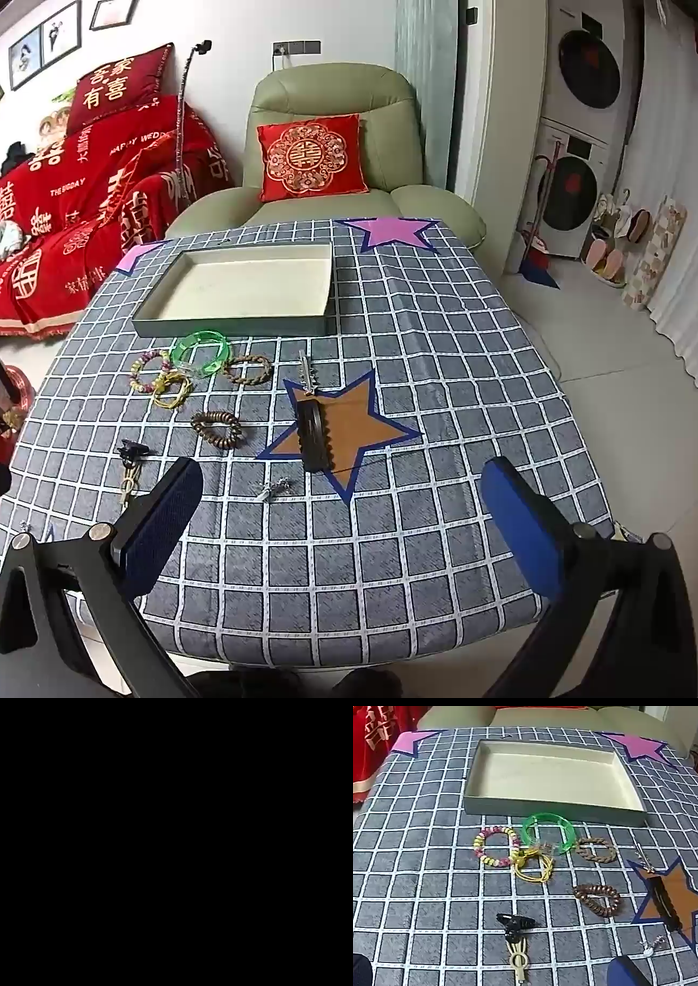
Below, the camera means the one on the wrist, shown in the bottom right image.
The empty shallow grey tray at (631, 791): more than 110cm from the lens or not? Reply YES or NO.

NO

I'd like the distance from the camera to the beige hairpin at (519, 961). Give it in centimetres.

27.5cm

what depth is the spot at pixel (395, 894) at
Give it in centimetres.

31.9cm

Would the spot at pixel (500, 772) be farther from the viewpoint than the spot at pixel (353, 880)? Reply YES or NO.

YES

